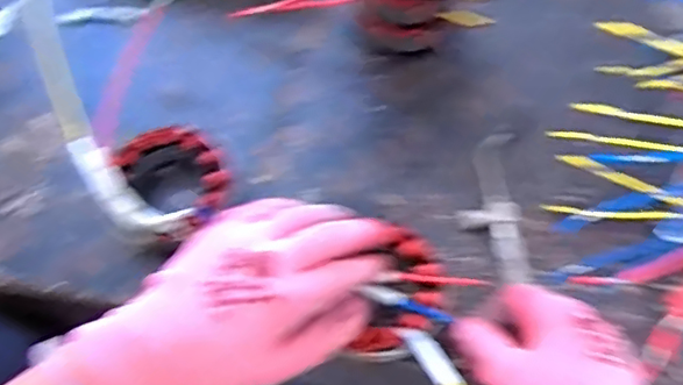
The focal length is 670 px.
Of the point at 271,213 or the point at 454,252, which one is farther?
the point at 454,252

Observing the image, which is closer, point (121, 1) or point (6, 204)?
point (6, 204)

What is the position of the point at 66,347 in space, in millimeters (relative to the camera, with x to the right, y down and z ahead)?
(-146, 82, 361)

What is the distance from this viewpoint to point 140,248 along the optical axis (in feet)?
1.55

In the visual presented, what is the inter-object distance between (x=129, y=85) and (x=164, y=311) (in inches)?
8.36

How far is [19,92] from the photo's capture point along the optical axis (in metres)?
0.53

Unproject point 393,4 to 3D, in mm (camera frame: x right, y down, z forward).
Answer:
(39, -140, 497)

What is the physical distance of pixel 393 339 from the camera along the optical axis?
0.40 m

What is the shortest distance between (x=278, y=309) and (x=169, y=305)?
58 millimetres

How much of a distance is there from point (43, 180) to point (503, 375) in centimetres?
35.3

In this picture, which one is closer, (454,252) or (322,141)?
(454,252)

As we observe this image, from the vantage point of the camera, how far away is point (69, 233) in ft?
1.56

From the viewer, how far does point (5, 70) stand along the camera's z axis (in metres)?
0.55

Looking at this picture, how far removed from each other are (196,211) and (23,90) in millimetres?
201

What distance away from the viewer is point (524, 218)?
1.505 ft

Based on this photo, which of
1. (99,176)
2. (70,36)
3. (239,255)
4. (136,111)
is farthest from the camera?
(70,36)

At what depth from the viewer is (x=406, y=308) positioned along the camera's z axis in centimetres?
40.9

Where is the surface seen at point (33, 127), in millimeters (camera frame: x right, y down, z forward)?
(-235, -50, 519)

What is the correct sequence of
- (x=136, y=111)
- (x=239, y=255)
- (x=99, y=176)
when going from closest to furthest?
1. (x=239, y=255)
2. (x=99, y=176)
3. (x=136, y=111)

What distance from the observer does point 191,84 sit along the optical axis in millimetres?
526

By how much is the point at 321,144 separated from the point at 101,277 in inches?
7.13

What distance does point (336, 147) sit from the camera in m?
0.50

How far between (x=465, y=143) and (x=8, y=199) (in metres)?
0.34
